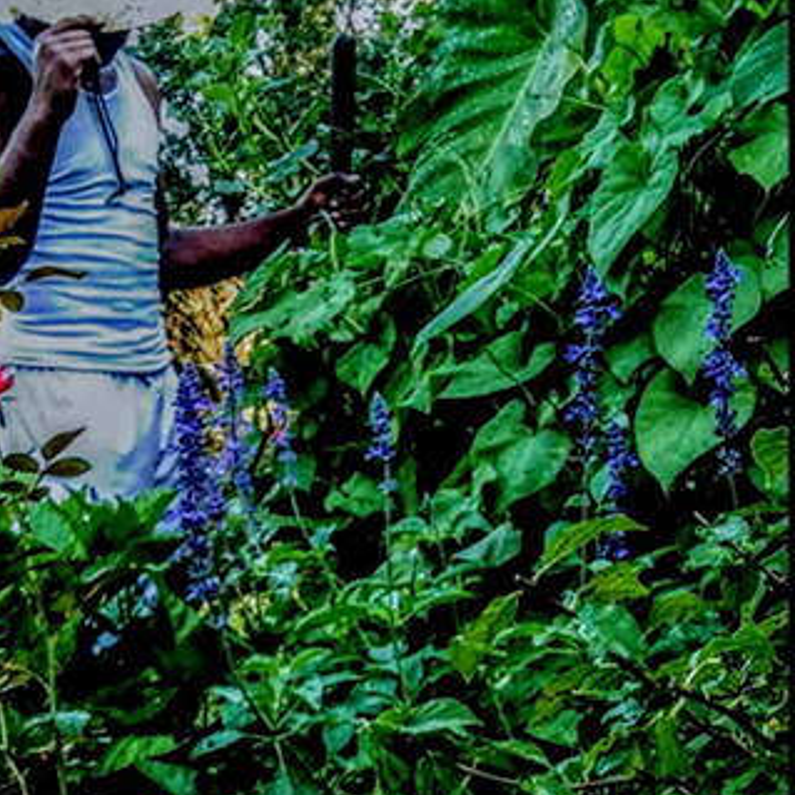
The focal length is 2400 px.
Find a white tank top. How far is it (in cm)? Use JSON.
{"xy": [93, 240], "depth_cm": 420.2}
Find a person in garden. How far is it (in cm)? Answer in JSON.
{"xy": [88, 185], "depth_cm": 417.7}
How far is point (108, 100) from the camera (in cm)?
417.1
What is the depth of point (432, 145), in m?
4.016
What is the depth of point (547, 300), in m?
3.362
